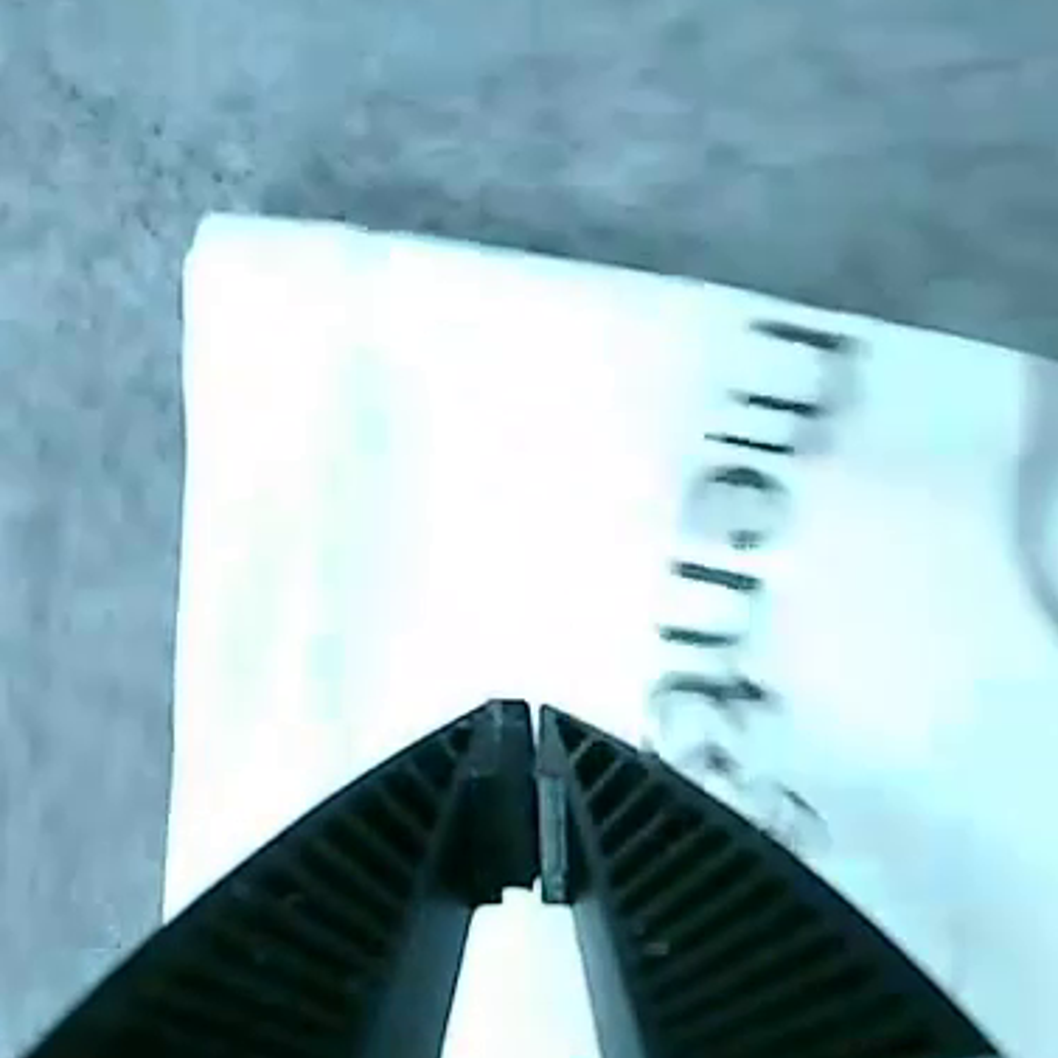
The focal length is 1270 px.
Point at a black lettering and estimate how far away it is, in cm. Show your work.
Position in the image: (747, 489)
Edges: (696, 483), (779, 525)
Apparent span = √((779 - 696)² + (525 - 483)²) = 93 px
Actual span ≈ 1.1 cm
Depth = focal length · actual span / apparent span = 1270 · 1.1 / 93 = 15.0 cm
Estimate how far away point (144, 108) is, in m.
0.140
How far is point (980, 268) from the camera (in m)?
0.149
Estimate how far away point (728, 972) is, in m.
0.092
